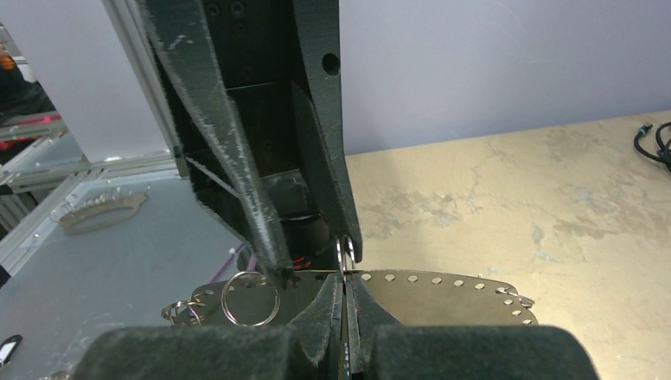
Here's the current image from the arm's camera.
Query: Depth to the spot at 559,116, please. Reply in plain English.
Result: Depth: 72.8cm.
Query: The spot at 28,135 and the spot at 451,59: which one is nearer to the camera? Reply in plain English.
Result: It looks like the spot at 451,59 is nearer.
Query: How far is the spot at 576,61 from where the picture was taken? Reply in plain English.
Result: It's about 67.2cm away.
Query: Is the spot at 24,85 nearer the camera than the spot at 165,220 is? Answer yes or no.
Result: no
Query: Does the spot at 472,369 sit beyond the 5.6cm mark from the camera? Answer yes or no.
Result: no
